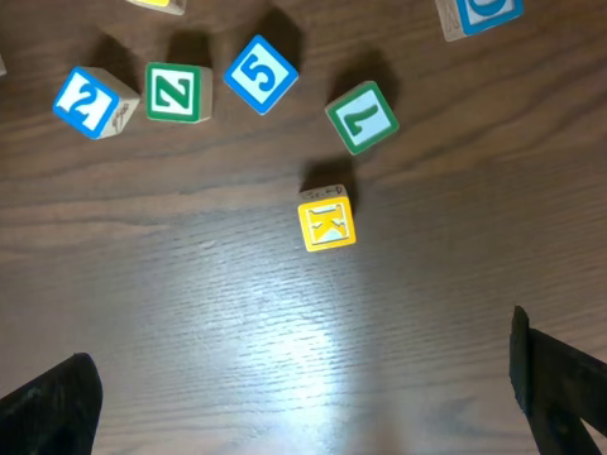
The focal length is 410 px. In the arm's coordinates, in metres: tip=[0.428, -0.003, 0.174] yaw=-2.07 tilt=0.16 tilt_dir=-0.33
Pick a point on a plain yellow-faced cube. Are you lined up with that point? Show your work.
Plain yellow-faced cube: pixel (325, 209)
Where the gripper would land: (300, 215)
Gap right in the image ~ 0.015 m
Gap up in the image ~ 0.004 m
Image right, in the arm's axes = (cos(yaw), sin(yaw)) = (cos(-2.07), sin(-2.07)) = (-0.479, -0.878)
Image up, in the arm's axes = (-sin(yaw), cos(yaw)) = (0.878, -0.479)
Move = gap right * image right + gap up * image up = 0.015 * (-0.479, -0.878) + 0.004 * (0.878, -0.479) = (-0.004, -0.015) m
Target = tip + move = (0.428, -0.003) + (-0.004, -0.015) = (0.424, -0.018) m
Distance to move = sqrt((-0.004)**2 + (-0.015)**2) = 0.016 m
Lined up (within 0.02 m)? 0.016 < 0.02, so yes
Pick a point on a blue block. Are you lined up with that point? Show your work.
Blue block: pixel (86, 101)
Where the gripper would land: (300, 215)
Gap right in the image ~ -0.118 m
Gap up in the image ~ 0.064 m
Image right, in the arm's axes = (cos(yaw), sin(yaw)) = (cos(-2.07), sin(-2.07)) = (-0.479, -0.878)
Image up, in the arm's axes = (-sin(yaw), cos(yaw)) = (0.878, -0.479)
Move = gap right * image right + gap up * image up = -0.118 * (-0.479, -0.878) + 0.064 * (0.878, -0.479) = (0.113, 0.073) m
Target = tip + move = (0.428, -0.003) + (0.113, 0.073) = (0.541, 0.070) m
Distance to move = sqrt(0.113**2 + 0.073**2) = 0.135 m
Lined up (within 0.02 m)? 0.135 >= 0.02, so no
